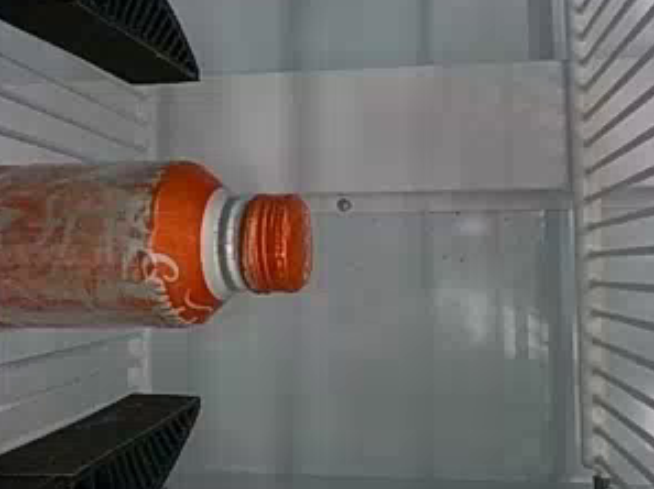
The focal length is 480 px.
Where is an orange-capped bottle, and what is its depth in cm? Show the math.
Pixel: (80, 245)
Edges: (146, 164), (146, 324)
Size in pixels = 324 - 164 = 160 px
Actual size ≈ 5.7 cm
Depth = focal length × actual size / size in pixels = 480 × 5.7 / 160 = 17.1 cm
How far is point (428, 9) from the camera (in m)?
0.339
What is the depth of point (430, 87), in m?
0.315
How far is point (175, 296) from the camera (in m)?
0.161
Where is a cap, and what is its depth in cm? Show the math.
Pixel: (280, 243)
Edges: (276, 194), (276, 291)
Size in pixels = 291 - 194 = 97 px
Actual size ≈ 3.5 cm
Depth = focal length × actual size / size in pixels = 480 × 3.5 / 97 = 17.3 cm
